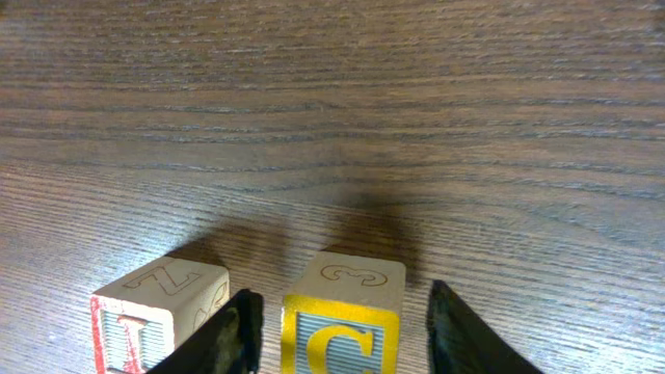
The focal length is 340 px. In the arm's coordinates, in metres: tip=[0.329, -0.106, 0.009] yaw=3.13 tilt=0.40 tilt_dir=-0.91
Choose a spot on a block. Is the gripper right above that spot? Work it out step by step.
Block: at (151, 308)
Going straight down, the gripper lands at: (329, 307)
Gap right in the image ≈ -0.049 m
Gap up in the image ≈ -0.002 m
Image right, in the arm's axes = (cos(yaw), sin(yaw)) = (cos(3.13), sin(3.13)) = (-1.000, 0.012)
Image up, in the arm's axes = (-sin(yaw), cos(yaw)) = (-0.012, -1.000)
Move = gap right × image right + gap up × image up = -0.049 × (-1.000, 0.012) + (-0.002) × (-0.012, -1.000) = (0.049, 0.001) m
New position = tip + move = (0.329, -0.106) + (0.049, 0.001) = (0.378, -0.105) m
Distance to move = √(0.049² + 0.001²) = 0.049 m
Lined up (within 0.02 m)? 0.049 ≥ 0.02, so no
